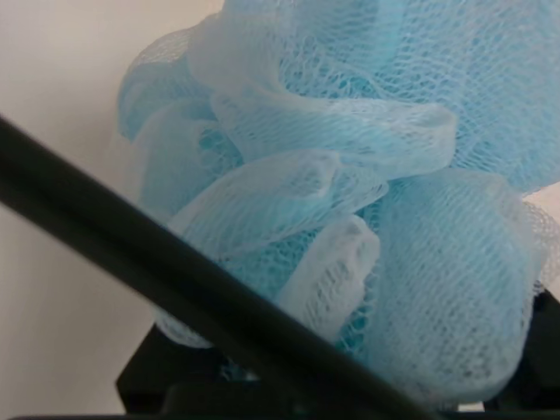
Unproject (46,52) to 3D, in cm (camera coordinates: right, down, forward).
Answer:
(-15.5, -10.6, 26.7)

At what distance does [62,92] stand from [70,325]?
15.5 centimetres

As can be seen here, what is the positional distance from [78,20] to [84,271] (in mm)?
167

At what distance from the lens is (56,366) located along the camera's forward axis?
0.26 m

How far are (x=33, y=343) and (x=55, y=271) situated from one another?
50 mm

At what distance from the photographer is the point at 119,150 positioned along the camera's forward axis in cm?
25.9

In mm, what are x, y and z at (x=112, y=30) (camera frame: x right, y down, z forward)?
(-110, -120, 260)

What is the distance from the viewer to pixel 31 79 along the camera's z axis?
268mm

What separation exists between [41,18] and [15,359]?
0.23 m

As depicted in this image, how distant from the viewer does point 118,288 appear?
0.26 metres

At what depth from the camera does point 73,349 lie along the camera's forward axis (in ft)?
0.85

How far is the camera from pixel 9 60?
27.0cm

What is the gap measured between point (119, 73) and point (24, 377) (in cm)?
21.1

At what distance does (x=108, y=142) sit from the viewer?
0.26 metres

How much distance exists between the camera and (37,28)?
26.8cm

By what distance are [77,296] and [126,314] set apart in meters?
0.04

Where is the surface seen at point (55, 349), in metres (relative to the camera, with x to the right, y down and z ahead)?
(-0.147, 0.092, 0.261)

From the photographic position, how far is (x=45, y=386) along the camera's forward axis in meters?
0.26
